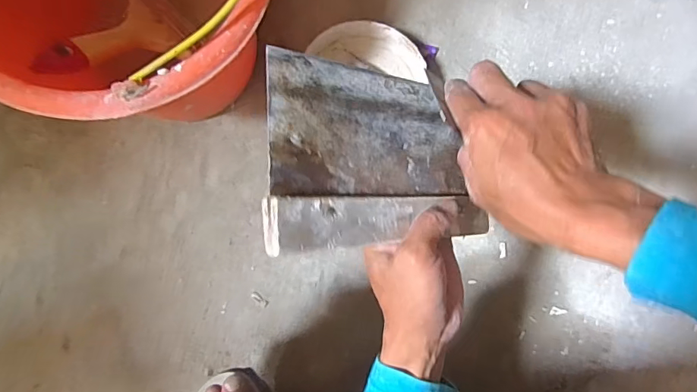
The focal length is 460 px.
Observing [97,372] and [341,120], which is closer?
[341,120]

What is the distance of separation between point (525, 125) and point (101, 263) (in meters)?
0.545

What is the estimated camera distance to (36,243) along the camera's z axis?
603 mm

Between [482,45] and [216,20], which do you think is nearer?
[216,20]

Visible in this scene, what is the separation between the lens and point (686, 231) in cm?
21.8

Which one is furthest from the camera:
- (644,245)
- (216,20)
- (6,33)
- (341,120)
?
(6,33)

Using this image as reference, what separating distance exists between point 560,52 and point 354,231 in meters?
0.432

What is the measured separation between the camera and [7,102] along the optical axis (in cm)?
40.4

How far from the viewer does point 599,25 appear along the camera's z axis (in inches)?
22.18

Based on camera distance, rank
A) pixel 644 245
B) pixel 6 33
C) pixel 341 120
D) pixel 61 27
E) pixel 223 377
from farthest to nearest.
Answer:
pixel 223 377, pixel 61 27, pixel 6 33, pixel 341 120, pixel 644 245

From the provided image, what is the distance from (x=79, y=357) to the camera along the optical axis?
1.957 ft

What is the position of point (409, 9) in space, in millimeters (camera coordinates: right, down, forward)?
(80, -238, 593)

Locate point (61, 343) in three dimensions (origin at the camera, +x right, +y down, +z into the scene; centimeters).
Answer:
(-36.3, 18.9, 59.6)

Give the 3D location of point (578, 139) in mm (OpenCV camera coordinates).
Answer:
(137, -34, 265)

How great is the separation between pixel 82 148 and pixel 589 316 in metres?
0.665

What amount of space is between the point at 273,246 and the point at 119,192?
42.5cm

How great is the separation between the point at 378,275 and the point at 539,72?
0.394 metres

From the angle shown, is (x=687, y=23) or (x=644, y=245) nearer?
(x=644, y=245)

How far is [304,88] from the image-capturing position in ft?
0.889

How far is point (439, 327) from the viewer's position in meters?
0.302

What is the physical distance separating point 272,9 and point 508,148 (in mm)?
427

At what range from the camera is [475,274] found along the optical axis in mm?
547

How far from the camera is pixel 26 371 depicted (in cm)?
60.2
